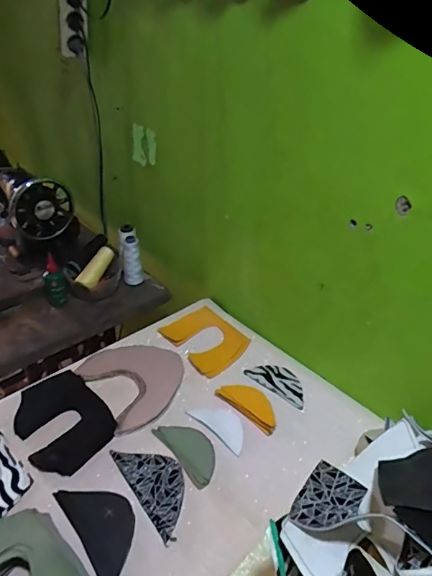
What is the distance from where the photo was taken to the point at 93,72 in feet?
2.982

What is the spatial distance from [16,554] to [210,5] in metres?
0.767

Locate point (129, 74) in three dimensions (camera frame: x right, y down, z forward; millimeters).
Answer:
(-171, -419, 852)

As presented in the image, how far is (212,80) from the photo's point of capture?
71.1 cm

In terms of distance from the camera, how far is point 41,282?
956mm

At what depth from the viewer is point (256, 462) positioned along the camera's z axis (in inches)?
25.00

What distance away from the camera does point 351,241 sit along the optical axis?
0.635 meters

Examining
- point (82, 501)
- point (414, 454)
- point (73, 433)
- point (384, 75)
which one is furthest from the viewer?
point (73, 433)

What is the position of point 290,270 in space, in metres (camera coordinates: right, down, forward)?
(0.124, -0.029, 0.755)

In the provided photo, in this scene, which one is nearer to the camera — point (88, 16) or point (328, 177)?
point (328, 177)

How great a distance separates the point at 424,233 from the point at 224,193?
358 millimetres

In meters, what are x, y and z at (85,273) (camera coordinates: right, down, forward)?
(-0.279, -0.030, 0.928)

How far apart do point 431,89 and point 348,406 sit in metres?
0.462

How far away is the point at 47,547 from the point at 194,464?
21.1 cm

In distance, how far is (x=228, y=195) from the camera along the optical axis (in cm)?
79.2

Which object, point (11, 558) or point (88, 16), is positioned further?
point (88, 16)

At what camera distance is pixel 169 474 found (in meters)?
0.614

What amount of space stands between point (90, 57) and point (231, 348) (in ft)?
2.139

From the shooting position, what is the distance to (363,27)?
0.507 meters

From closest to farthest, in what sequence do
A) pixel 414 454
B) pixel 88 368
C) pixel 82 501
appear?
pixel 414 454 < pixel 82 501 < pixel 88 368

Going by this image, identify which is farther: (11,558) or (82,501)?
(82,501)

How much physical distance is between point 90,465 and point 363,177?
0.544 meters

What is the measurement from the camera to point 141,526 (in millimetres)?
550
